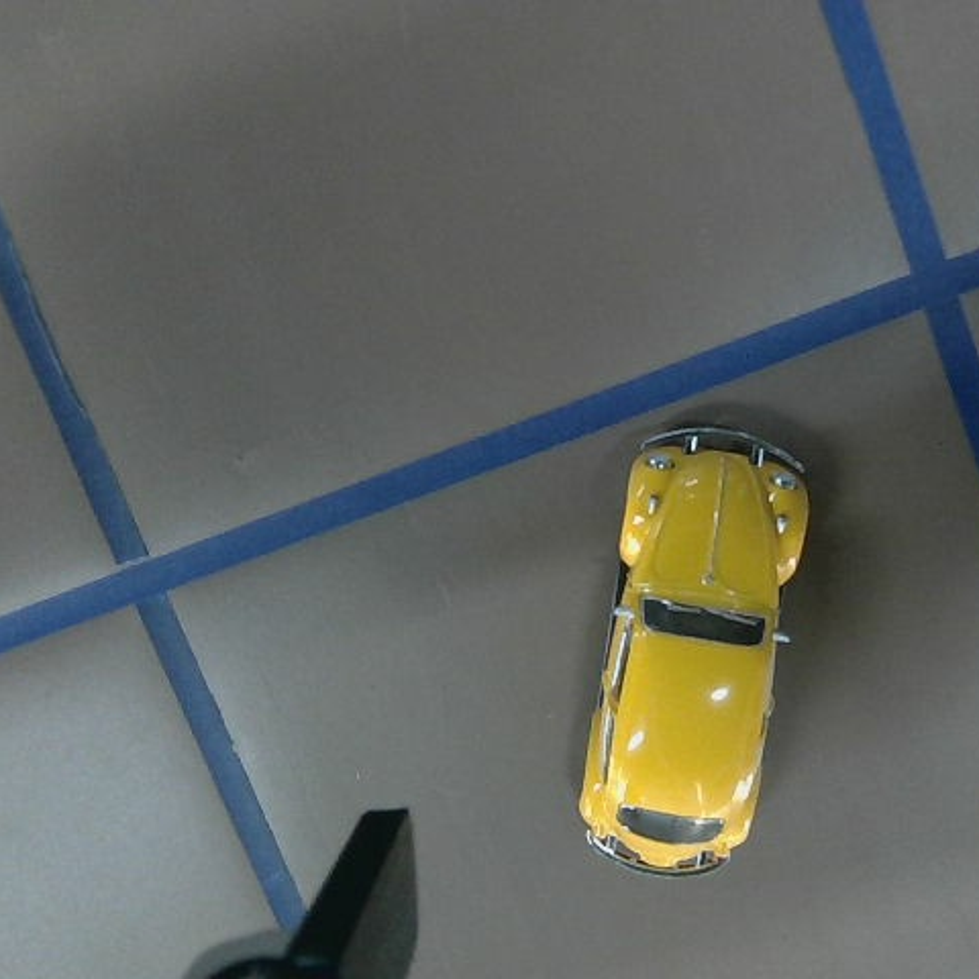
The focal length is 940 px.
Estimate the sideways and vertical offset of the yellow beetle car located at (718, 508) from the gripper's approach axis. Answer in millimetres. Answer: 11 right and 47 up
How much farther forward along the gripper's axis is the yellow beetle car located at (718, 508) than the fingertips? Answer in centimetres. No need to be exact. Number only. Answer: 7
